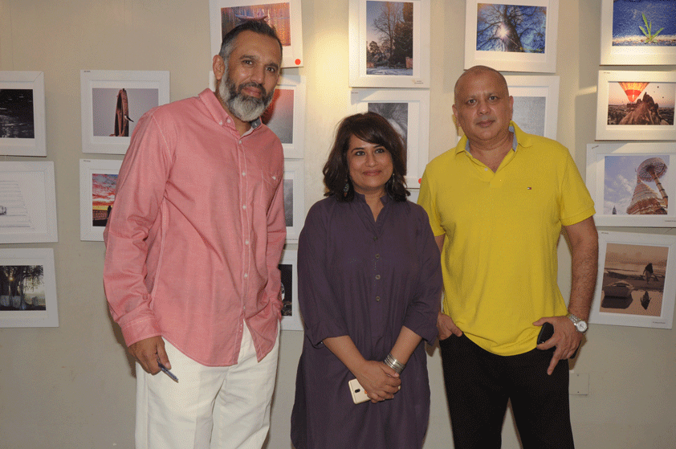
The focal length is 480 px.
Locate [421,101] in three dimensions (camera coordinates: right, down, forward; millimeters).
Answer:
(437, -646, 2517)

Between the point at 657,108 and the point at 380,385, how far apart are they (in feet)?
6.83

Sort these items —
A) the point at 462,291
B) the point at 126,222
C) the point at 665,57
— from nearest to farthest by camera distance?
the point at 126,222, the point at 462,291, the point at 665,57

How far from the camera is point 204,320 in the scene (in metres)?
1.72

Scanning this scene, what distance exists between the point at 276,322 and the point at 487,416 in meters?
0.98

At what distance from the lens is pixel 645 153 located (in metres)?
2.54

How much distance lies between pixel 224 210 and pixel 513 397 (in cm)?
142

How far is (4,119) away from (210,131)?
150 cm

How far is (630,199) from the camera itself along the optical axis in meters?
2.56

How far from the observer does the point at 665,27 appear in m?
2.49

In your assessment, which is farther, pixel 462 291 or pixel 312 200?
pixel 312 200

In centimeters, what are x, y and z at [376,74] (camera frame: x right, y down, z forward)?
(20, -78, 250)

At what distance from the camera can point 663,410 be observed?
8.63 ft

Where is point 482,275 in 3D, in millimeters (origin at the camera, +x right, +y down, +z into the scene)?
(588, 209, 1950)

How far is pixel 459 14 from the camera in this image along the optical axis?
98.6 inches

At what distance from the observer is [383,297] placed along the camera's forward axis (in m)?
1.86

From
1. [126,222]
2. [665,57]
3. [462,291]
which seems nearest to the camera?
[126,222]

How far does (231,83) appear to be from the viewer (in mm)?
1821

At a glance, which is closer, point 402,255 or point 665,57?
point 402,255

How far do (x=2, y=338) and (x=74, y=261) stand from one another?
60cm

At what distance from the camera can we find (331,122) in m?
2.55

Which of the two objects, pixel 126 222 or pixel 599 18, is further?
pixel 599 18

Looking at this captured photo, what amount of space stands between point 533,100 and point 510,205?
0.89 metres
